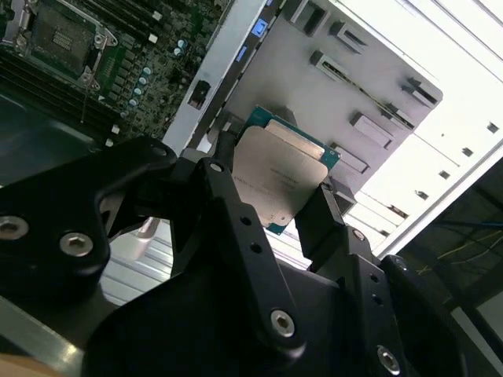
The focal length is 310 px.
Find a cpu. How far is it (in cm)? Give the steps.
Pixel: (279, 177)
Edges: (234, 149), (310, 196)
Size in the image = √((310 − 234)² + (196 − 149)²) = 89 px
Real size ≈ 4.2 cm
Distance from the camera = focal length × real size / size in the image = 310 × 4.2 / 89 = 14.6 cm
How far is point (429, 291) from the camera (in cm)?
10.2
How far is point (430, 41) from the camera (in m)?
0.348
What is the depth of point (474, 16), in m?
0.337
